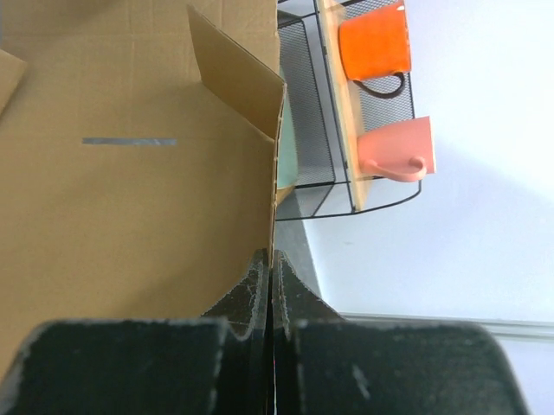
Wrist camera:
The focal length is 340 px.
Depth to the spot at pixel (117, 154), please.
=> 7.9 inches
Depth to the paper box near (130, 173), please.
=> 7.9 inches
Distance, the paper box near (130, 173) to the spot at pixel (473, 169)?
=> 23.7 inches
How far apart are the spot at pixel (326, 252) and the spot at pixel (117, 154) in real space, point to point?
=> 25.4 inches
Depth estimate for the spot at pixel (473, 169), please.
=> 23.8 inches
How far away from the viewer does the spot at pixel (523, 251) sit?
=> 25.0 inches
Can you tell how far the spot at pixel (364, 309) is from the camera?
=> 32.5 inches
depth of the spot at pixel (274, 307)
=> 3.3 inches
